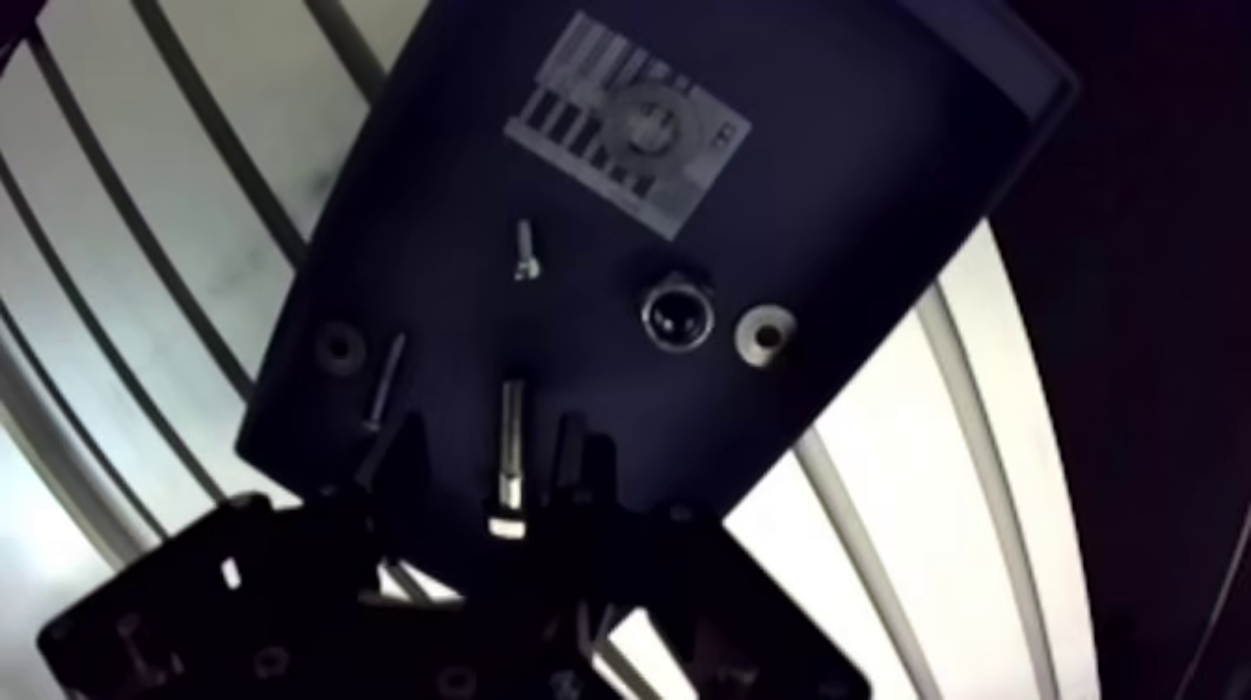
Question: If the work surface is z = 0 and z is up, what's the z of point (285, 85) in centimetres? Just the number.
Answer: 0.0

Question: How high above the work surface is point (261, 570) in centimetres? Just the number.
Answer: 9.9

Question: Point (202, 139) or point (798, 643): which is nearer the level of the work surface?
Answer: point (202, 139)

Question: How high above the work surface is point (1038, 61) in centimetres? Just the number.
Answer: 3.0

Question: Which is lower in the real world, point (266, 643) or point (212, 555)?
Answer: point (212, 555)

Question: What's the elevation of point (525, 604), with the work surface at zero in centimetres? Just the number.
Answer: 10.7

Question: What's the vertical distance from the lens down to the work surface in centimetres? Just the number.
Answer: 18.0

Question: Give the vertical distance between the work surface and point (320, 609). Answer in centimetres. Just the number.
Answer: 11.5

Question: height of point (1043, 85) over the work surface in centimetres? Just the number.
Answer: 2.9

